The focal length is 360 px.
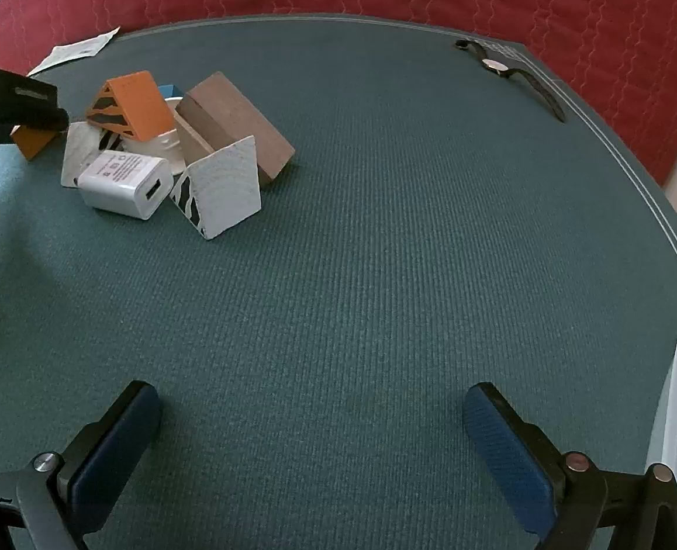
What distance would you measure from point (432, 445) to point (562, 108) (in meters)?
0.348

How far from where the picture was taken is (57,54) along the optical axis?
1.193ft

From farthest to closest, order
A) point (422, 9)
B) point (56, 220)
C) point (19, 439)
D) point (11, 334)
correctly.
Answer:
point (422, 9) > point (56, 220) > point (11, 334) > point (19, 439)

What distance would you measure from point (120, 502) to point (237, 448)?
0.145 feet

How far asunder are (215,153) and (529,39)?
1.808 ft

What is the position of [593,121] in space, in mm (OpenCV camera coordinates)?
(268, -159, 282)

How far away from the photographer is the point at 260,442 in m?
0.099

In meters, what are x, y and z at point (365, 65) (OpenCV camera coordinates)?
(0.027, -0.186, 0.284)

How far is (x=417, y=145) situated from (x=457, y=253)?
85 millimetres

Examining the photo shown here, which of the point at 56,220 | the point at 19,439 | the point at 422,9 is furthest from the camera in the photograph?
the point at 422,9

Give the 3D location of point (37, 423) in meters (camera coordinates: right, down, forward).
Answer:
(-0.108, 0.054, 0.089)

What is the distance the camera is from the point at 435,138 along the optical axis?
212 millimetres

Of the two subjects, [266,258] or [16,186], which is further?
[16,186]

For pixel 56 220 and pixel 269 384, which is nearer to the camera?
pixel 269 384

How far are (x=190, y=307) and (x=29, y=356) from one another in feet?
0.249

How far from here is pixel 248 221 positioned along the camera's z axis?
15.6 cm

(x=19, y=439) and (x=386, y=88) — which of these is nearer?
(x=19, y=439)

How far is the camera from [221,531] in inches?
3.18

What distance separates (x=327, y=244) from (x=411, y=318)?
47 millimetres

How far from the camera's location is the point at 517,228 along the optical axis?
0.167 m

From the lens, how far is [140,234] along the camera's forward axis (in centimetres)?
14.8

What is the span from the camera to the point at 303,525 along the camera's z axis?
0.085m

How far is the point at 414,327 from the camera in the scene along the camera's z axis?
0.128 metres
